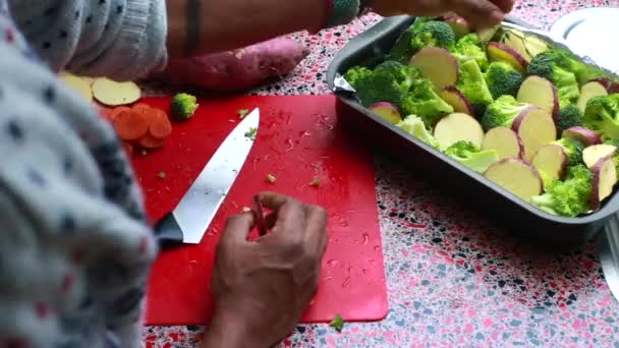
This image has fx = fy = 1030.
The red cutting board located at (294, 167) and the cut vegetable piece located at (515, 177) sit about 10 in from each other.
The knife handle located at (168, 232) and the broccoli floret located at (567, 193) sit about 16 in from each other.
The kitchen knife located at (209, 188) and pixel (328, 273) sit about 7 in from each other.
